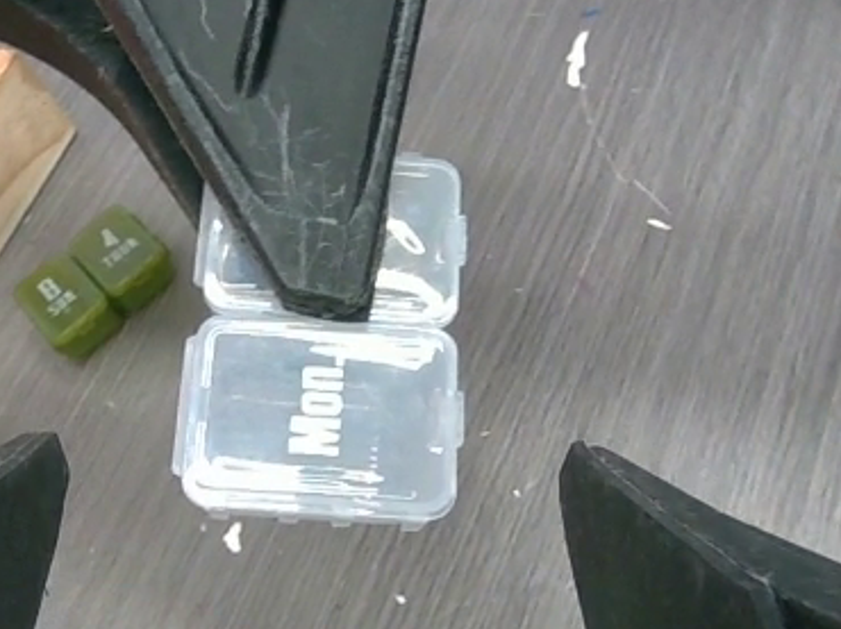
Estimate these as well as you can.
Query: Would you say the green box at pixel 62,300 is less than 10 centimetres from the gripper's fingertips? Yes or no?
Result: no
